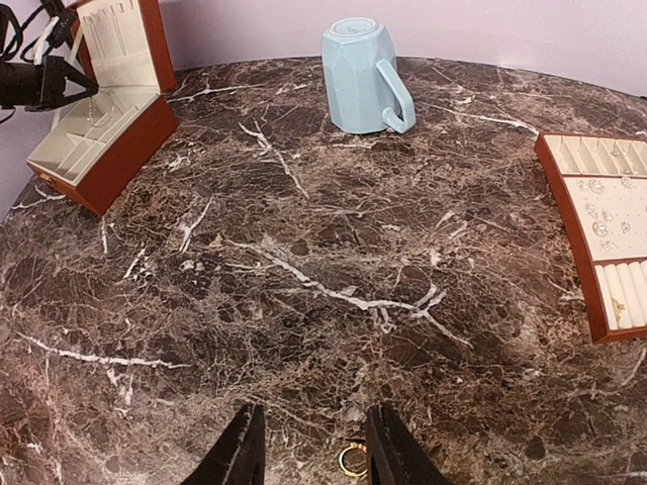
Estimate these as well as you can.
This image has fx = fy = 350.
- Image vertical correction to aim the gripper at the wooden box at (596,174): Up.
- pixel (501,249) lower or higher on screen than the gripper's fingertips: Higher.
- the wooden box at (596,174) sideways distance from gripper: 270mm to the right.
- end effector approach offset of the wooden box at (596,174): 194mm.
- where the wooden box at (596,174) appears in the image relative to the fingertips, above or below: Above.
